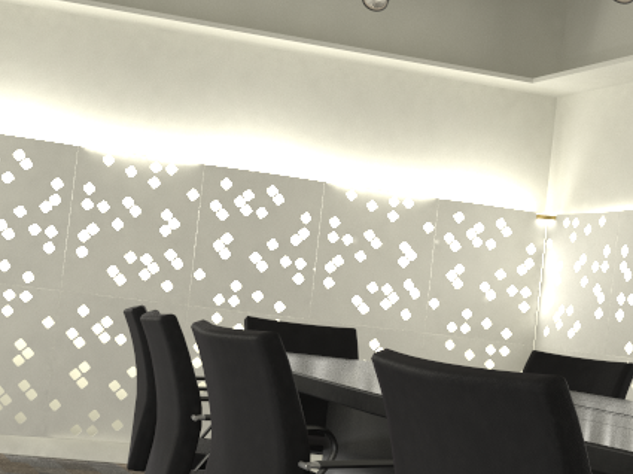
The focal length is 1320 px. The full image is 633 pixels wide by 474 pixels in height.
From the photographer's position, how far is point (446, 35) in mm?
6665

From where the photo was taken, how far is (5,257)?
571cm

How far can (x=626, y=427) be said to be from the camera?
8.10 ft

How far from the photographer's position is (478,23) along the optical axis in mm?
6732

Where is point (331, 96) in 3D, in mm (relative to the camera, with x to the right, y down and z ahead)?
(68, -681, 6433)

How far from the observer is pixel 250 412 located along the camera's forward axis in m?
2.31

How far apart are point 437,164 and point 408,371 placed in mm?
4882

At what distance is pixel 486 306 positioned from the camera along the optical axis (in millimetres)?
6582

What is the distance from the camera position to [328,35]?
253 inches

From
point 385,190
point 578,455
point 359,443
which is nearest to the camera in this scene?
point 578,455

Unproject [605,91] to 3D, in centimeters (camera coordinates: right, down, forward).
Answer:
(137, -69, 650)

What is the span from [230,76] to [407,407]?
14.8 ft

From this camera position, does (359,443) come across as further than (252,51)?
No

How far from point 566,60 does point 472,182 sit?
0.80 meters

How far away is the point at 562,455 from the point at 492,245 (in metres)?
5.19

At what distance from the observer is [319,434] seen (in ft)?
15.0

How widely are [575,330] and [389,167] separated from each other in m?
1.17

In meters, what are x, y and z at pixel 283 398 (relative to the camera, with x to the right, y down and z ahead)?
(-0.06, 0.27, 2.22)

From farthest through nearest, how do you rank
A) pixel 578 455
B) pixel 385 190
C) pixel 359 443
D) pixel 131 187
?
pixel 385 190, pixel 131 187, pixel 359 443, pixel 578 455

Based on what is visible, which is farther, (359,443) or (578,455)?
(359,443)

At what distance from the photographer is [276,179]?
6.15 meters

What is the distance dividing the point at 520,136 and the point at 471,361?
1.17m

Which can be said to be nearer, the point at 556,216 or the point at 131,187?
the point at 131,187
